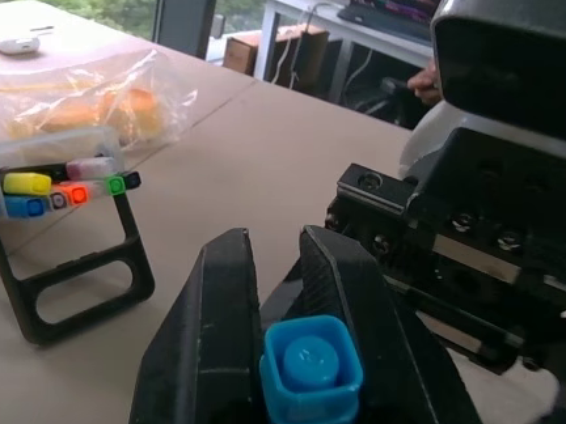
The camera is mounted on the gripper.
Report the point-to-point distance between the spot at pixel (x=38, y=43) and the spot at pixel (x=28, y=244). Answer in inches. Tell me briefly.
~13.7 inches
Camera-to-spot at pixel (x=205, y=105) range (inches)? Tell me briefly.
About 21.9 inches.
Is the spot at pixel (x=132, y=247) more remote from the camera than the spot at pixel (x=308, y=229)? (Y/N)
Y
Is the camera more than 20 inches away from the spot at pixel (x=28, y=244)? (Y/N)
N
how far apart the spot at pixel (x=308, y=229) and the spot at pixel (x=132, y=247)
Answer in inches. Tell me briefly.
Best guess: 8.3 inches.
How long would a straight line from the spot at pixel (x=336, y=323) to the spot at pixel (x=205, y=105) be (inches)? Tell me briefly.
20.3 inches or so.
6 inches — is the spot at pixel (x=412, y=346) closer than that to the camera? (Y/N)
Y
camera-to-spot at pixel (x=38, y=43) minus camera-to-spot at pixel (x=336, y=323) (inches)? Tell me briefly.
It's 19.5 inches deeper.
